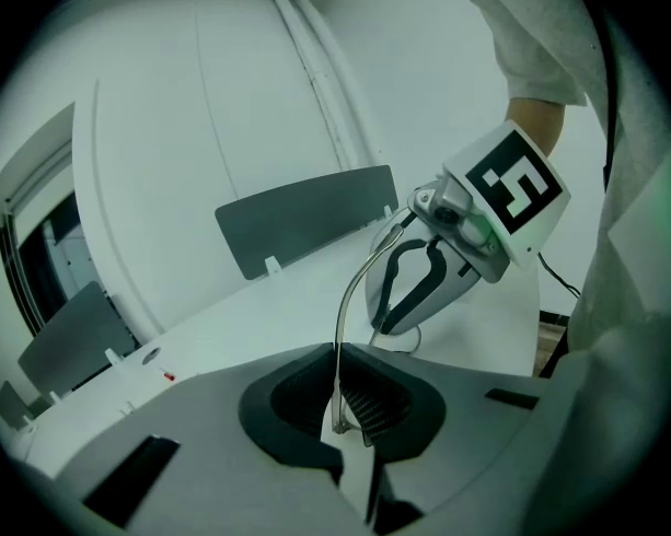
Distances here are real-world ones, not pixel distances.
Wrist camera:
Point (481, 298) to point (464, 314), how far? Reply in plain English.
From point (481, 298) to point (464, 314) it is 1.7 inches.

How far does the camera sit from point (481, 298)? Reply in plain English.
Point (481, 298) is at a depth of 7.1 inches.

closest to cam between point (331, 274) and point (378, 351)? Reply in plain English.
Between point (331, 274) and point (378, 351), the one closer to the camera is point (378, 351).

